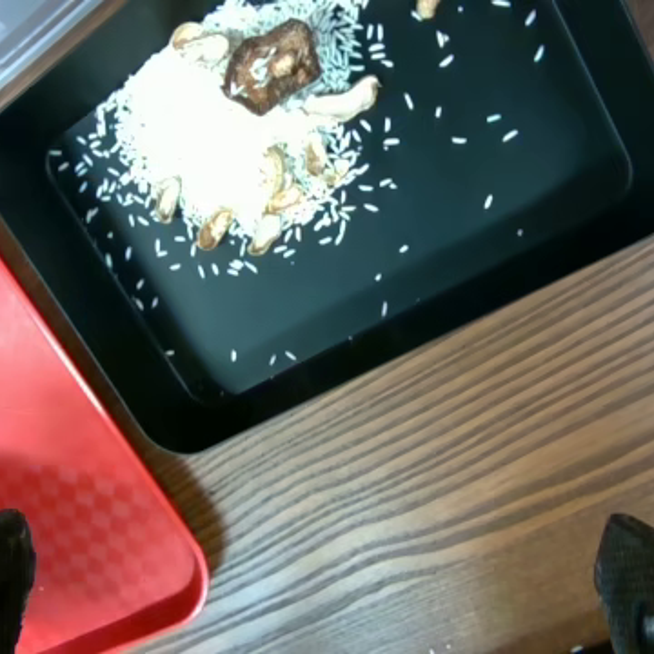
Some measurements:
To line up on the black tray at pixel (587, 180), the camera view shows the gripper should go up.
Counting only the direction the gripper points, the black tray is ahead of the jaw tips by 0.190 m.
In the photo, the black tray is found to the right of the gripper.
